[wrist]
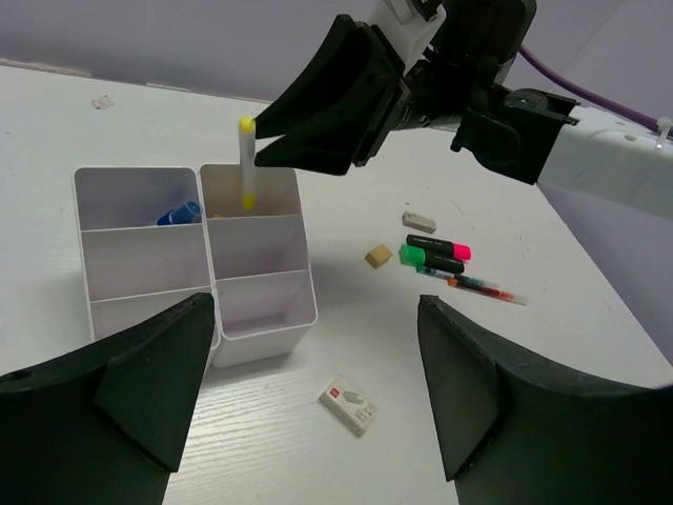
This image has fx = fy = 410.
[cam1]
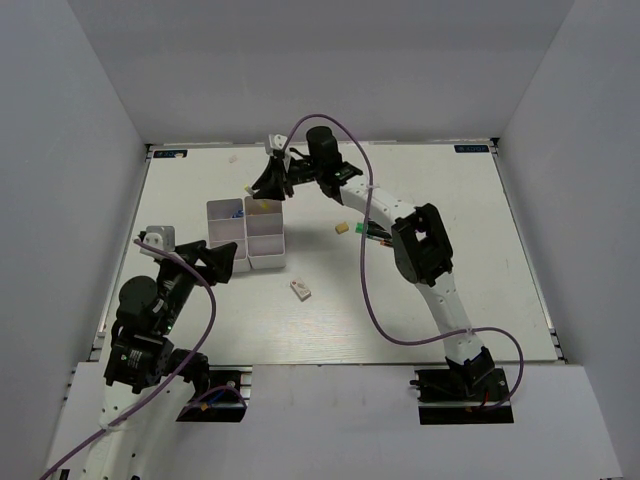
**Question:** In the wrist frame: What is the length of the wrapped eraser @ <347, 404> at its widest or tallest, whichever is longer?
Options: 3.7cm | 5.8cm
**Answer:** 5.8cm

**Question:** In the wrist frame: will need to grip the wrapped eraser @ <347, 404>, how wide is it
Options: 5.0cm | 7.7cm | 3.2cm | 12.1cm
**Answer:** 3.2cm

